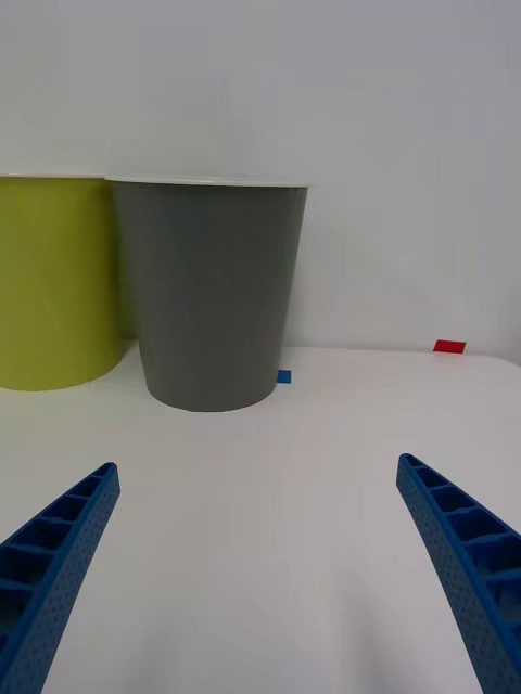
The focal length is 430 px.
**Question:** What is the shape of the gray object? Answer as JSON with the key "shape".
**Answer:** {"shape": "round, tapering toward the base"}

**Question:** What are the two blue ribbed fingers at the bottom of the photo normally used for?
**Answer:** Gripping and picking up objects

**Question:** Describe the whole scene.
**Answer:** A gray container and a yellow-green container, both with pale rims, stand side by side on a white surface in front of a white wall. A small red piece and a small blue piece are also visible toward the back. Two blue gripper fingers reach in from the lower left and lower right.

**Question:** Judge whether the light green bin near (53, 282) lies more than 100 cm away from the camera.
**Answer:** No

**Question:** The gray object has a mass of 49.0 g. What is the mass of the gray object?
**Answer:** 49.0 g

